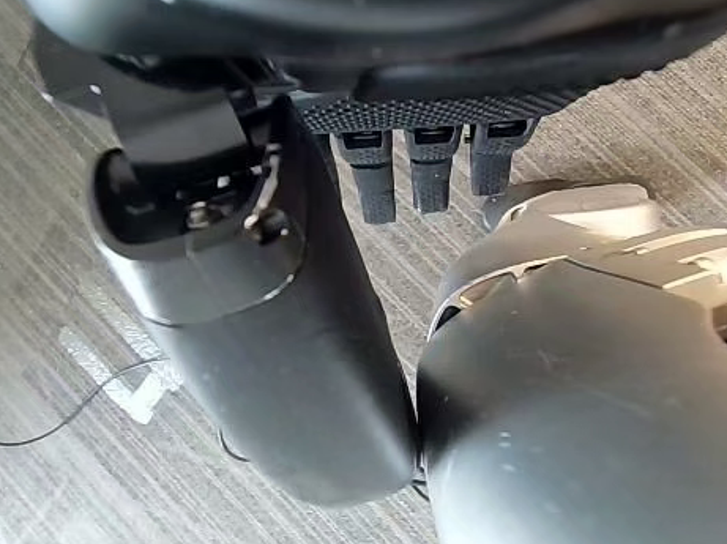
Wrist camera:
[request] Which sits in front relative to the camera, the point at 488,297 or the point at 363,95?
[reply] point at 363,95
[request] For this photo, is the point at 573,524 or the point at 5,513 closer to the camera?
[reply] point at 573,524
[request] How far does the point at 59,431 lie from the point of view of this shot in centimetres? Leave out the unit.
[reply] 98
